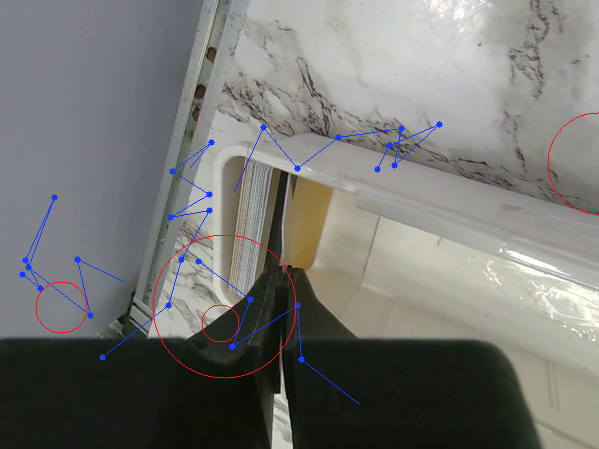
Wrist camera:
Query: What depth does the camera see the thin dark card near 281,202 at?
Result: 0.172 meters
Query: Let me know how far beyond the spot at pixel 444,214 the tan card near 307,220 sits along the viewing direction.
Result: 0.074 meters
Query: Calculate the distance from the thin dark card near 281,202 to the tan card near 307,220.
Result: 0.033 meters
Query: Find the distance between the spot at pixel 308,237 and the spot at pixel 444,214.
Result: 0.098 meters
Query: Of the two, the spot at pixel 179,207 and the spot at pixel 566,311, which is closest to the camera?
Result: The spot at pixel 566,311
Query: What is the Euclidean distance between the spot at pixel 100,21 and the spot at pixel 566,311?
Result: 0.282 meters
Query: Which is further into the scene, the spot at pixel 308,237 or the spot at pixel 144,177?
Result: The spot at pixel 144,177
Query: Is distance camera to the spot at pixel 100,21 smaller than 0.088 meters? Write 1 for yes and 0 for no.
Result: 0
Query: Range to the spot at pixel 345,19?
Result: 0.170 meters
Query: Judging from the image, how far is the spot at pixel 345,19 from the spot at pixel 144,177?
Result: 0.215 meters
